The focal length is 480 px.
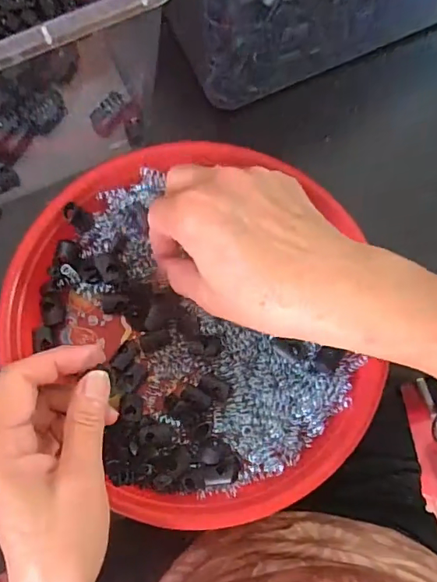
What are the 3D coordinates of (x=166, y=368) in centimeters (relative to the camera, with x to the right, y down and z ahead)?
(-3.5, 5.2, 31.3)

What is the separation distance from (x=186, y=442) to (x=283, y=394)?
69 mm

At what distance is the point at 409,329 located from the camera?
8.52 inches

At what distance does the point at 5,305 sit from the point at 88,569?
166 mm

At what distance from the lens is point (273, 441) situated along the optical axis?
29.7 cm

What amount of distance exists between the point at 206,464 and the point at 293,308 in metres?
0.124

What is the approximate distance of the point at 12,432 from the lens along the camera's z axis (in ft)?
0.716

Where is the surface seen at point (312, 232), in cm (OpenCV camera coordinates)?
(4.3, -2.6, 23.3)

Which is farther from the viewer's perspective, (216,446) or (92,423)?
(216,446)

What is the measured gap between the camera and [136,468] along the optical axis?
11.26 inches

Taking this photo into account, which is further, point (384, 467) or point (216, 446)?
point (384, 467)

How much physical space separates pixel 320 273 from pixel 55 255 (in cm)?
18.6

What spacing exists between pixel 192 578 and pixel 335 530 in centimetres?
12.2

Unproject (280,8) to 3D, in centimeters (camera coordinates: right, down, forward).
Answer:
(3.3, -15.3, 29.0)

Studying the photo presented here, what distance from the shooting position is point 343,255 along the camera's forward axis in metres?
0.228

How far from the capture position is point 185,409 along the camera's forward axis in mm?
299

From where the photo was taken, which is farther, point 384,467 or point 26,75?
point 384,467

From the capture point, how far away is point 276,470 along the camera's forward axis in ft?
0.951

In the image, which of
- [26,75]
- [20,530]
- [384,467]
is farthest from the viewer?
[384,467]

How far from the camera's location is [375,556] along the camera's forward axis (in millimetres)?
362

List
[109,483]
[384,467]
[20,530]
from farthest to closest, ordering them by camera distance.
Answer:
1. [384,467]
2. [109,483]
3. [20,530]

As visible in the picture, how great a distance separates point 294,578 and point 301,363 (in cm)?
14.9

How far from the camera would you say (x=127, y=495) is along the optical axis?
274 millimetres
